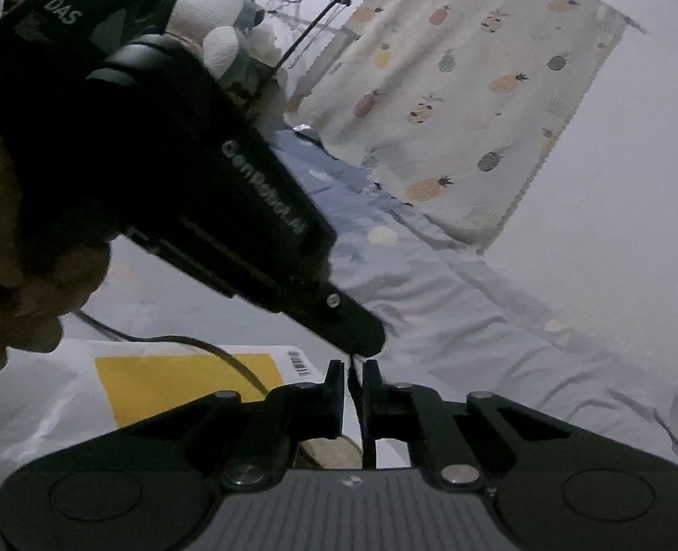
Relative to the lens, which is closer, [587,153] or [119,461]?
[119,461]

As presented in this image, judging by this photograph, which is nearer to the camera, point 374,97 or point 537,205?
point 537,205

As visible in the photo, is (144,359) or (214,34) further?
(214,34)

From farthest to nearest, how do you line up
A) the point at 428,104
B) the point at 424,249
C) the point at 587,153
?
the point at 428,104 → the point at 587,153 → the point at 424,249

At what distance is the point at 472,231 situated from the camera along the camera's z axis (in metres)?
1.296

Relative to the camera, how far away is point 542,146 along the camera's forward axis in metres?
1.210

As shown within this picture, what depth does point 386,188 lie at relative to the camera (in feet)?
4.721

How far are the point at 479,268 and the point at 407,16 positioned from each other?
4.155 ft

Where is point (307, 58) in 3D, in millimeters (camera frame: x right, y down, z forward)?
(-163, -1084, 1598)

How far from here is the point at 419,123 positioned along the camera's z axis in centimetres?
139.3

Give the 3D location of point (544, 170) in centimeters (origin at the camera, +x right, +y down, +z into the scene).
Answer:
(78.4, -40.9, 120.9)

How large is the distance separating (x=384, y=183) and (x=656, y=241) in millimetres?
1150

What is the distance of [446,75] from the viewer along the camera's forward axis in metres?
1.353

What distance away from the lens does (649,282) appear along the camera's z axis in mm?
1028

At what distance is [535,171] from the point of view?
1223mm

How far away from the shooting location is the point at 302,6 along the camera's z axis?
1503 mm

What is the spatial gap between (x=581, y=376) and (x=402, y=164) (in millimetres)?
1029

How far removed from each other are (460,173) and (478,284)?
1.679 ft

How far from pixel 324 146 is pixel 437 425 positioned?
1.566m

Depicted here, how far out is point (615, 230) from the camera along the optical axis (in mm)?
1097

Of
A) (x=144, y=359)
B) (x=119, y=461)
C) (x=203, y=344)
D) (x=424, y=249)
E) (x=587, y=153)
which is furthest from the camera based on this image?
(x=587, y=153)

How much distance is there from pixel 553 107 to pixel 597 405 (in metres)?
1.147

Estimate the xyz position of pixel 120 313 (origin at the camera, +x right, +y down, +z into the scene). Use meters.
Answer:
(-0.219, 0.037, 0.321)
